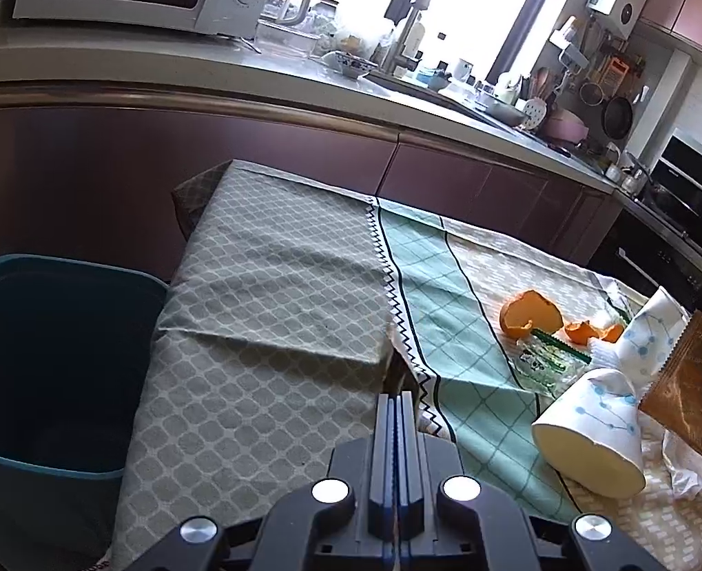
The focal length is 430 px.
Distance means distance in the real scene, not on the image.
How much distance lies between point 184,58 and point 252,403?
0.476m

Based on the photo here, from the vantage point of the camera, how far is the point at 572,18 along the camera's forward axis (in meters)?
1.493

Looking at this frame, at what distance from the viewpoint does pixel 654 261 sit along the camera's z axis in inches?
60.06

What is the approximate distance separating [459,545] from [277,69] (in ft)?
2.118

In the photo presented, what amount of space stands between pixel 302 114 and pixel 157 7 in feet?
1.084

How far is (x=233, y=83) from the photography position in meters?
0.536

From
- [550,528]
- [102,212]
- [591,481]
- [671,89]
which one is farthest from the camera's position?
[671,89]

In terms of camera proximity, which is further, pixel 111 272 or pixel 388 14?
pixel 388 14

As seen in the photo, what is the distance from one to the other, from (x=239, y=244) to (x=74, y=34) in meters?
0.472

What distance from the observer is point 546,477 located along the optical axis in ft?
0.759

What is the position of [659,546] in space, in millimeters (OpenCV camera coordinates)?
(216, 188, 199)

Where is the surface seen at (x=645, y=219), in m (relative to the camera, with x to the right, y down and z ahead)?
(1.290, -0.305, 1.532)

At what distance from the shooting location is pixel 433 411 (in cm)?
24.2

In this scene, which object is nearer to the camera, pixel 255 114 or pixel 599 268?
pixel 255 114

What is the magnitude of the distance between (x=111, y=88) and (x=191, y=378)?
0.445 meters

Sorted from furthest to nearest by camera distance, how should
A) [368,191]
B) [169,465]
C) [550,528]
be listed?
[368,191]
[169,465]
[550,528]

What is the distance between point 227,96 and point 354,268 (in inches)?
14.58

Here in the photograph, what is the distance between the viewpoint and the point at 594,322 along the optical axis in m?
0.455

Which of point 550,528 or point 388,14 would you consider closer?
point 550,528

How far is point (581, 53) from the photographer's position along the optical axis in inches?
64.42

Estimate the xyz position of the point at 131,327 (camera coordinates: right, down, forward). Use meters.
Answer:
(-0.201, 0.037, 0.348)

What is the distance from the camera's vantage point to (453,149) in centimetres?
88.7

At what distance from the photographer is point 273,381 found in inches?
8.88
